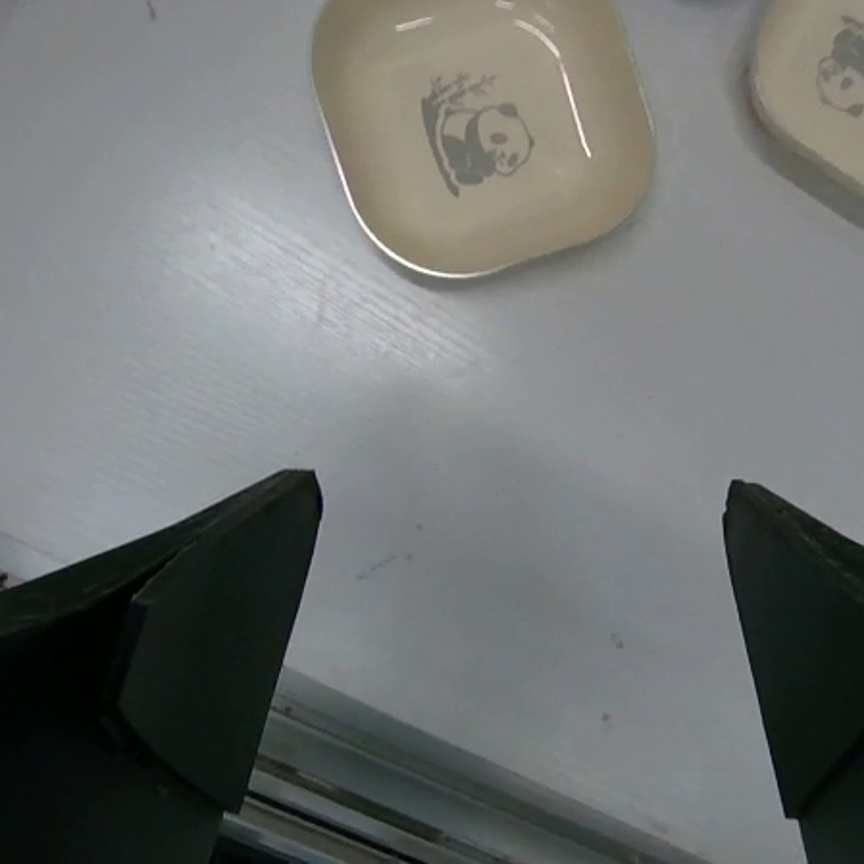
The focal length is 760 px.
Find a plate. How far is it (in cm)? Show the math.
Location: (480, 93)
Opposite edges: (334, 148), (632, 58)
Size in the image = √((632 - 334)² + (148 - 58)²) = 311 px
True size ≈ 14.6 cm
Distance = focal length · true size / size in the image = 760 · 14.6 / 311 = 35.7 cm
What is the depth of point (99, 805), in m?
0.080
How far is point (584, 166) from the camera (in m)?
0.375
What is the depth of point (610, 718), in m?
0.387
